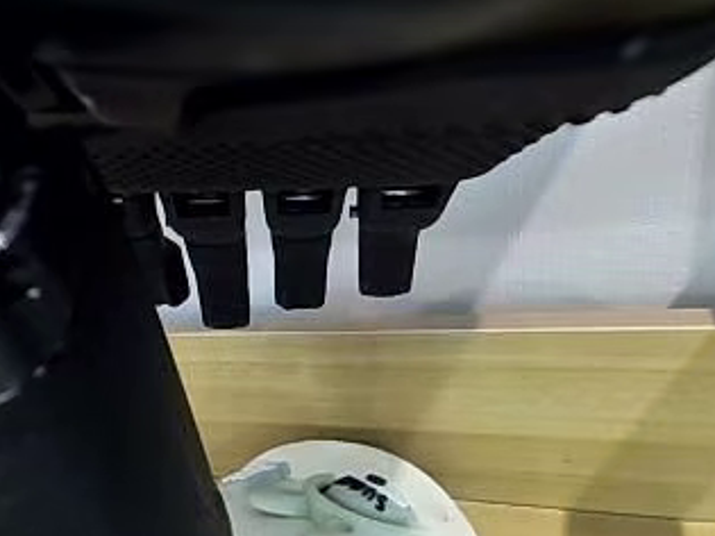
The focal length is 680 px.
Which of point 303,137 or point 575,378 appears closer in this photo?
point 303,137

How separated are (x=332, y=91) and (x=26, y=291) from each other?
0.03m

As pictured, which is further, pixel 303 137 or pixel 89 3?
pixel 303 137

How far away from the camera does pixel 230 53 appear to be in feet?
0.17

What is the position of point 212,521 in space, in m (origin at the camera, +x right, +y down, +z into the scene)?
(-0.015, 0.027, 0.070)

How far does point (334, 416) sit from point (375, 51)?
10.04 inches

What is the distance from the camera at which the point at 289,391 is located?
11.69 inches

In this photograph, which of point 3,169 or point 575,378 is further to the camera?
point 575,378

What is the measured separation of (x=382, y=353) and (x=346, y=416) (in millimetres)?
35

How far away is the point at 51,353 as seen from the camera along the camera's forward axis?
0.05 meters

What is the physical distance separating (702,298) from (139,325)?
275 mm

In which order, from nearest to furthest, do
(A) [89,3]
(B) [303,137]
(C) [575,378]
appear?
(A) [89,3] < (B) [303,137] < (C) [575,378]

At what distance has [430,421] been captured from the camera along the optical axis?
0.29 meters

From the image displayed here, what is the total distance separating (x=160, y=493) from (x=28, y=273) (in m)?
0.03

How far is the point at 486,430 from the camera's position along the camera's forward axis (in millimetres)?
285

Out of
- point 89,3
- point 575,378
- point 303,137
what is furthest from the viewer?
point 575,378

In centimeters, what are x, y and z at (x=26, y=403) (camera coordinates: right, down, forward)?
(-2.6, 1.0, 4.9)

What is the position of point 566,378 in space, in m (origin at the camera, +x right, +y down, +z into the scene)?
(0.076, 0.042, 0.272)

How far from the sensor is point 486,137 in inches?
2.83

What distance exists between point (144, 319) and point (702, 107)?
0.26 metres

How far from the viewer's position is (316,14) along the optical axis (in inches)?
2.03

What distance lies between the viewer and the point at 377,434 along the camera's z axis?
11.63 inches

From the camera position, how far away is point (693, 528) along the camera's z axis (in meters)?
0.28
